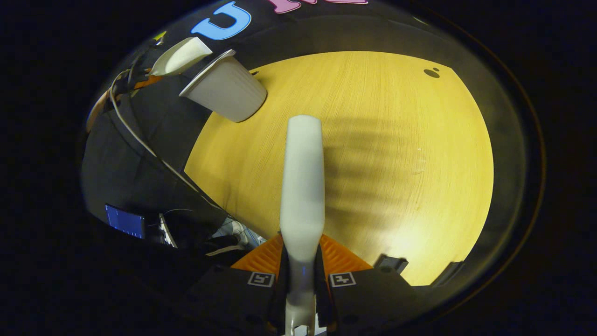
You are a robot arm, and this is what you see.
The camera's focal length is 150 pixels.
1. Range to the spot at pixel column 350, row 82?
~32.2cm
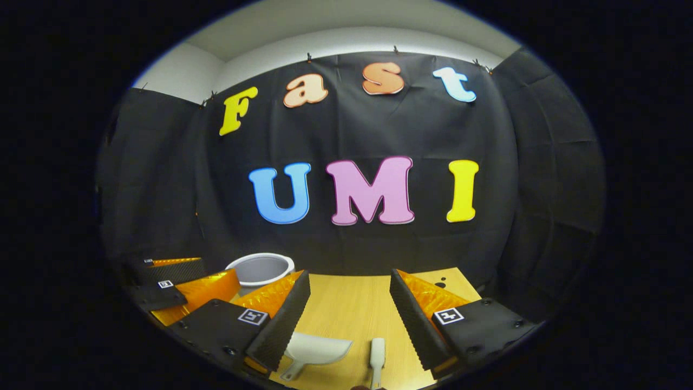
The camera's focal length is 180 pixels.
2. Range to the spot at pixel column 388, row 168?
~58.3cm
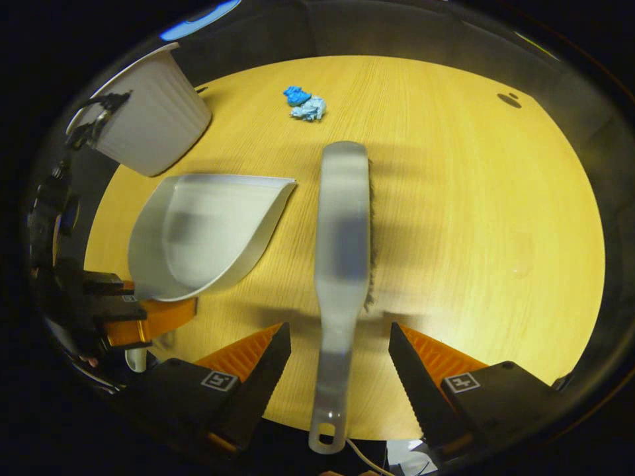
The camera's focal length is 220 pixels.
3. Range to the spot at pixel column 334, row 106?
~24.3cm
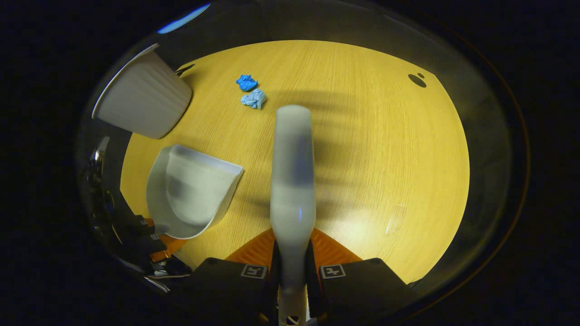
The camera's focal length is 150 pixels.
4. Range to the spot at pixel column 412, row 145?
~17.2cm
